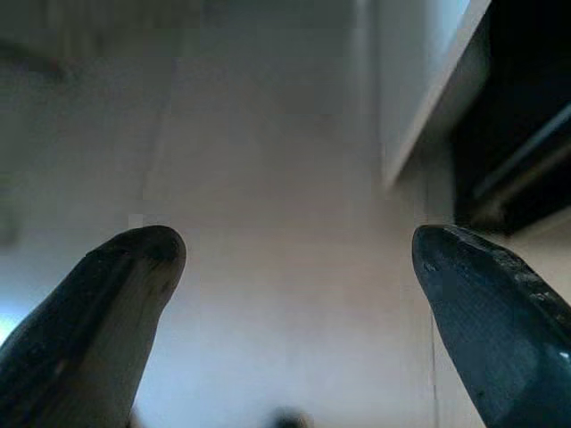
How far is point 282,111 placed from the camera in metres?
0.843

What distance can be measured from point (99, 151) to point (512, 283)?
3.087 feet

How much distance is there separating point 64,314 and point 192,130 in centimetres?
82.7

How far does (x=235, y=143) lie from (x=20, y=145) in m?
0.554

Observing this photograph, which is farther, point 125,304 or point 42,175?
point 42,175

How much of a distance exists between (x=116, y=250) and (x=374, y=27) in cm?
93.9

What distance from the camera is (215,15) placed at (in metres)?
0.913

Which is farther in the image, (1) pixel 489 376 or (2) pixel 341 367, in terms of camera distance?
(2) pixel 341 367

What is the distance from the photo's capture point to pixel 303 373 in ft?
1.933

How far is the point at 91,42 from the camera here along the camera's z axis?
37.34 inches

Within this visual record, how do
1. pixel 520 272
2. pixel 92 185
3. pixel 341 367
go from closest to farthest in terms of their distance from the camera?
pixel 520 272
pixel 341 367
pixel 92 185

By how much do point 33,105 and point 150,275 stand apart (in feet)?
3.550

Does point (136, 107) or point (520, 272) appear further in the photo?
point (136, 107)

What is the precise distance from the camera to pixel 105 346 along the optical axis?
0.205 feet

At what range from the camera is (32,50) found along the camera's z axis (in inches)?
38.27

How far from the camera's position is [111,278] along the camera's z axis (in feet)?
0.224

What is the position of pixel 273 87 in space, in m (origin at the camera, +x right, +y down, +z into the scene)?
(-0.028, -0.288, 0.854)

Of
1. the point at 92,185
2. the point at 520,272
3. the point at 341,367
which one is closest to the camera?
the point at 520,272

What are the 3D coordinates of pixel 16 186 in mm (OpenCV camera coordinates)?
(-654, -55, 876)

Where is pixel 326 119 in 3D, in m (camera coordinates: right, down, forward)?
(0.094, -0.208, 0.833)

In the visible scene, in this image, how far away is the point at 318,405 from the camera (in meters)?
0.571

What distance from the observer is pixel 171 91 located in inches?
34.17
